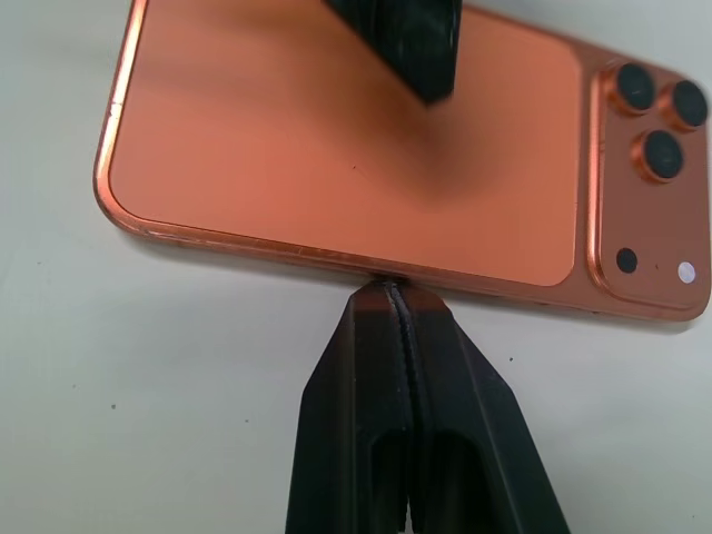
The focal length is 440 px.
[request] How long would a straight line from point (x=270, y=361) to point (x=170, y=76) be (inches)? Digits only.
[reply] 2.4
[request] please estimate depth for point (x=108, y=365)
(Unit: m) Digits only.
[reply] 0.084
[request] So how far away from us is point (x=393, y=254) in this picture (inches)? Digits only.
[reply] 3.7
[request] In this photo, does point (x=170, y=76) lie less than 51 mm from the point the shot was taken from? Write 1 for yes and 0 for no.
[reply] 0
